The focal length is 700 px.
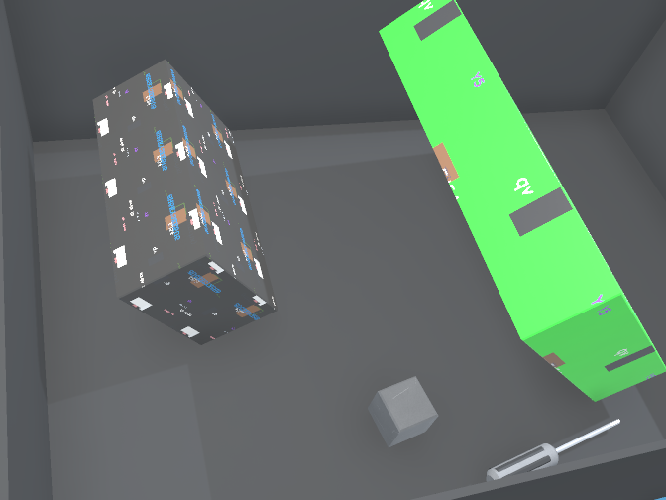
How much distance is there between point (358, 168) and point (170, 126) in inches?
8.64

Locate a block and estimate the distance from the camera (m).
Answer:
(401, 411), 0.486 m

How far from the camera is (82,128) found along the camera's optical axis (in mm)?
602

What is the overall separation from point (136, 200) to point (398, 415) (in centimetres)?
23.0

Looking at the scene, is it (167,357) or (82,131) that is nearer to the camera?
(167,357)

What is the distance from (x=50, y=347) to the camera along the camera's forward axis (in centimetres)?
49.6

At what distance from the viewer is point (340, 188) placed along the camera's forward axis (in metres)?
0.638

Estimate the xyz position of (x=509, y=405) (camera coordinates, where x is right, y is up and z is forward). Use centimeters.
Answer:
(13.6, -12.0, 54.3)

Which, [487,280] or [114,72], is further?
[487,280]

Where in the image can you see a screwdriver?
(537, 456)

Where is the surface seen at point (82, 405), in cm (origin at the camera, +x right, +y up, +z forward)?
(-17.1, -10.6, 47.7)

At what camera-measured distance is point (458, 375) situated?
54.9 centimetres

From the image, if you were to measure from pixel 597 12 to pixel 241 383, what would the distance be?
46.9 centimetres

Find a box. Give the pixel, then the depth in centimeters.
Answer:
[518, 206], 43.2 centimeters

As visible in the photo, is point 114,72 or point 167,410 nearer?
point 167,410

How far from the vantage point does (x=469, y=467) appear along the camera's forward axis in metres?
0.507

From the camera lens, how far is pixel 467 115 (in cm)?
47.5

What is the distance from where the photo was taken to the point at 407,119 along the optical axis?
2.324 ft

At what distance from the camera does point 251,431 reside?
490mm

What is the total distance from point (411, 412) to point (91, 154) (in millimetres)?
348
